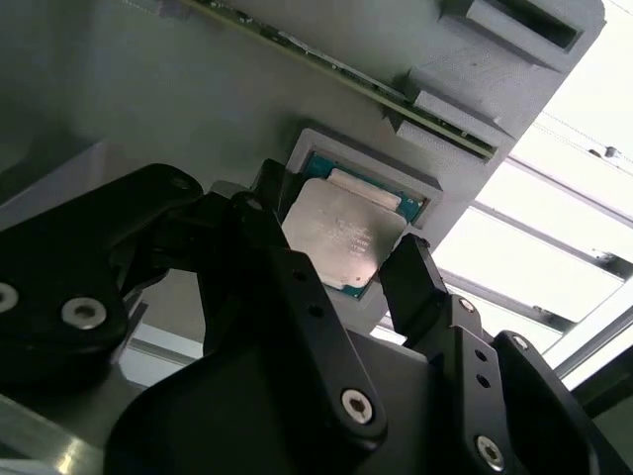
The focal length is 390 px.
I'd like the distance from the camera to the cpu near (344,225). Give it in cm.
15.0
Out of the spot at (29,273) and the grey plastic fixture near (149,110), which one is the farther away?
grey plastic fixture near (149,110)
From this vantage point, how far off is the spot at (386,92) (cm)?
12.3
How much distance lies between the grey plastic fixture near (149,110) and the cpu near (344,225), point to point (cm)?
8.4
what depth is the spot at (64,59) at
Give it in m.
0.136
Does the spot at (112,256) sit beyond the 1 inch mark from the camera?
yes
